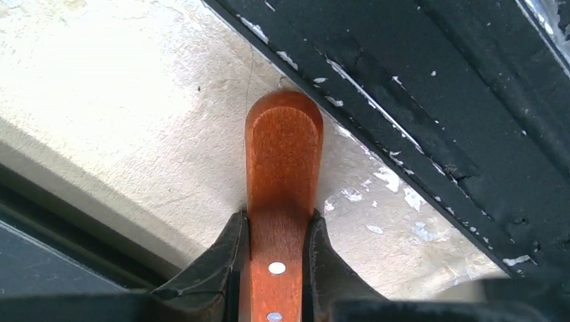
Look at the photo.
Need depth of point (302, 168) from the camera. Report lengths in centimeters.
12.0 centimeters.
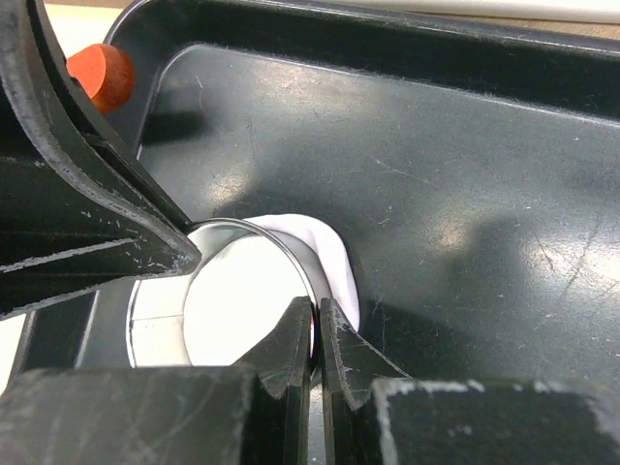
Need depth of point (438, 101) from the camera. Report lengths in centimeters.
16.1 centimeters.
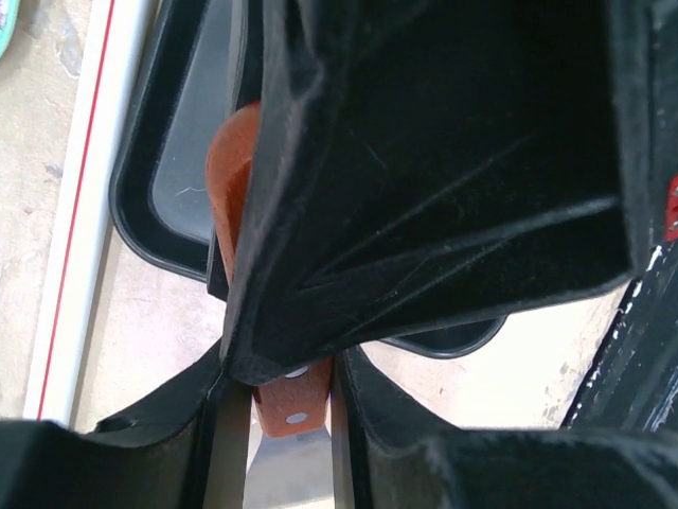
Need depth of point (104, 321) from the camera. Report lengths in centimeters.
27.0 centimeters.
